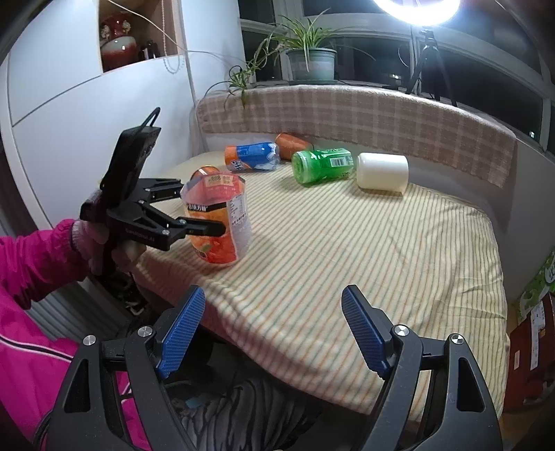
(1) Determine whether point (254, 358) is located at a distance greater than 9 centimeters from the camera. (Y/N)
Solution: Y
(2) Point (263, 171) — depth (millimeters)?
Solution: about 491 millimeters
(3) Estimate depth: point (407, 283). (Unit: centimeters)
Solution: about 21.2 centimeters
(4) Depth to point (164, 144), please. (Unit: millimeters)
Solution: about 601 millimeters
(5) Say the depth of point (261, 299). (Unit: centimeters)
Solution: about 22.7 centimeters
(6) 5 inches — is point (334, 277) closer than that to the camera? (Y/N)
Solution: N
